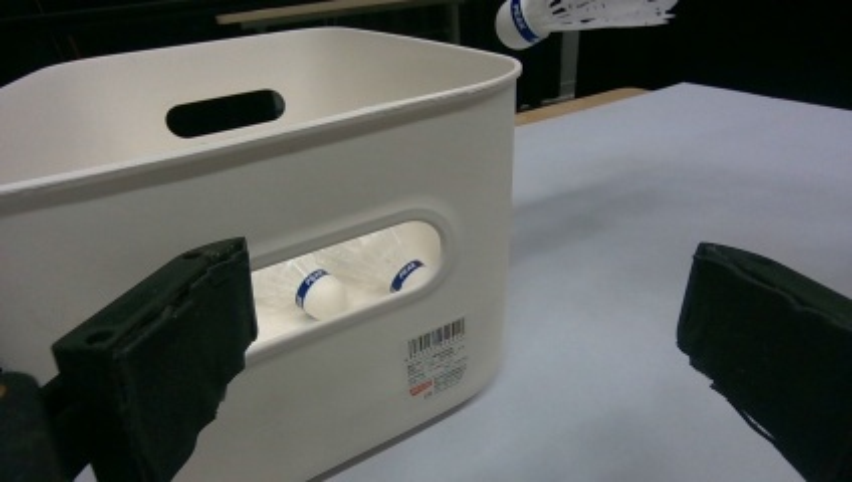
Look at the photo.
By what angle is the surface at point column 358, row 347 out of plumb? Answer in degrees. 0 deg
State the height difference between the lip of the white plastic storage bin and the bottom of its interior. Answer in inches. 5.6 inches
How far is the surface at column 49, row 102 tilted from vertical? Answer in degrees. 0 deg
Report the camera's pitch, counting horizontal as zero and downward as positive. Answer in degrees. 32 deg
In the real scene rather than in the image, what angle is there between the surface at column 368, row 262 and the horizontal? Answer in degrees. 7 deg
